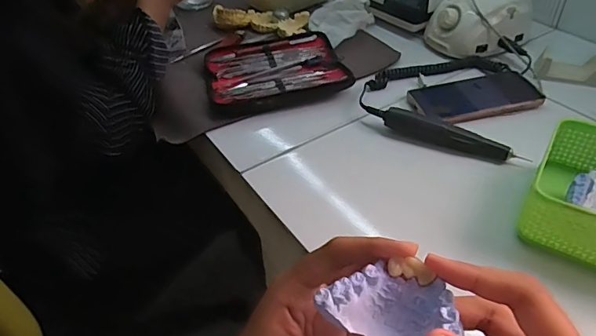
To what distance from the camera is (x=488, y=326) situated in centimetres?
21.8

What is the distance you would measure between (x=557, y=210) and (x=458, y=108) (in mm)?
216

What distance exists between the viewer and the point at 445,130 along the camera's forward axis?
504 millimetres

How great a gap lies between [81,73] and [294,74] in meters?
0.36

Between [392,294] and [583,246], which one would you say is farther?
[583,246]

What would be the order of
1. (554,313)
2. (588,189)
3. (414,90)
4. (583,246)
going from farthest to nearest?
(414,90), (588,189), (583,246), (554,313)

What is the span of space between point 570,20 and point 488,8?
1.501 feet

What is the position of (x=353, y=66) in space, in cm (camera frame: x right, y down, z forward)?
(8.1, -14.9, 65.7)

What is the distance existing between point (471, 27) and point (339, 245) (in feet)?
1.73

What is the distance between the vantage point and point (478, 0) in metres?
0.65

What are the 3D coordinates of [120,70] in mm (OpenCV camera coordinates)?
(-241, -133, 608)

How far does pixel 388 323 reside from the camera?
216 mm

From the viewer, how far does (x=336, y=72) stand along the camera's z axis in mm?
636

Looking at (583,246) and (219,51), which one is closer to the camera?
(583,246)

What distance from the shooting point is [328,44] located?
697mm

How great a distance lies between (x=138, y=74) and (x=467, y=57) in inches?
18.49

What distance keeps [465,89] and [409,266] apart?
0.43 m

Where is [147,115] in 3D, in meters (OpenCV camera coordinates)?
(-0.216, -0.076, 0.641)

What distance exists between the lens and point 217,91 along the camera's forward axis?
0.62 meters

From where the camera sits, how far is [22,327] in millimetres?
569

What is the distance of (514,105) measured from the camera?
557 millimetres

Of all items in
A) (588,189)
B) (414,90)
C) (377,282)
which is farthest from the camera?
(414,90)

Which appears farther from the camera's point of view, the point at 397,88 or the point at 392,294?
the point at 397,88
